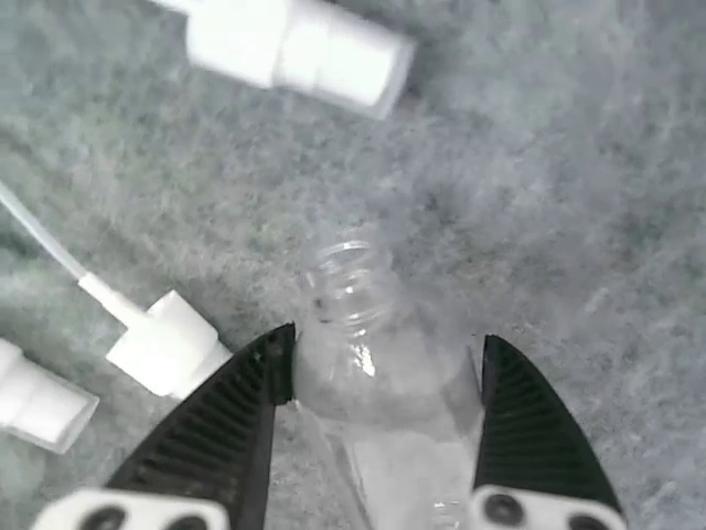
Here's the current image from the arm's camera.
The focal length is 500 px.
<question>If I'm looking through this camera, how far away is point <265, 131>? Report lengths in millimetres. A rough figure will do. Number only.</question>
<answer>125</answer>
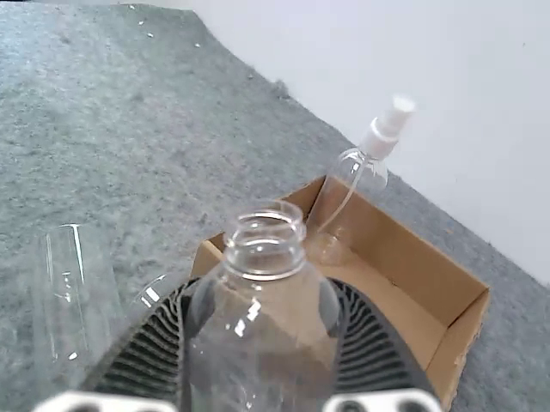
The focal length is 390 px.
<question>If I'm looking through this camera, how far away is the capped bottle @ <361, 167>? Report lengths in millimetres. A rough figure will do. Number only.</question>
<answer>286</answer>
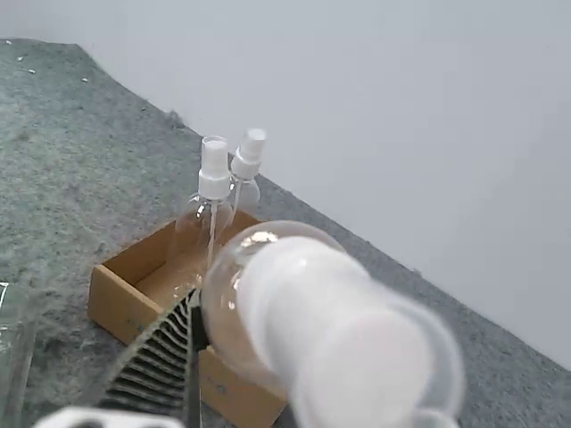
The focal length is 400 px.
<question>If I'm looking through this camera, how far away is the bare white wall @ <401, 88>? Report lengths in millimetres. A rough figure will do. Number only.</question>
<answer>448</answer>
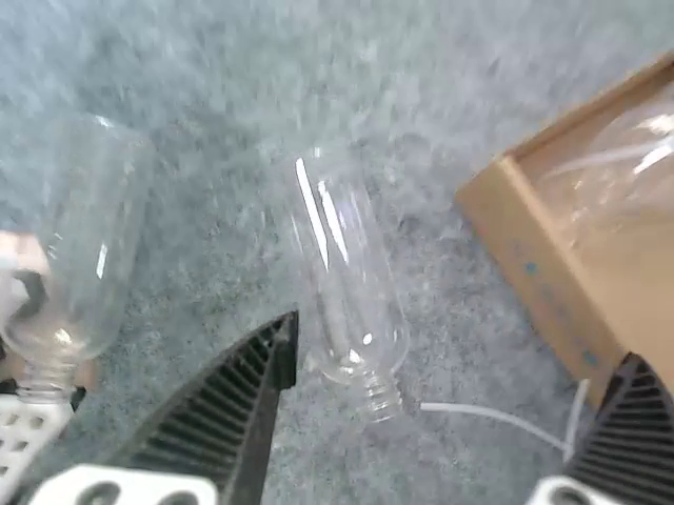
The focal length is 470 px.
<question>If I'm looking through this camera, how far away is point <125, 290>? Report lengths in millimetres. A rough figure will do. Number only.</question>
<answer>217</answer>
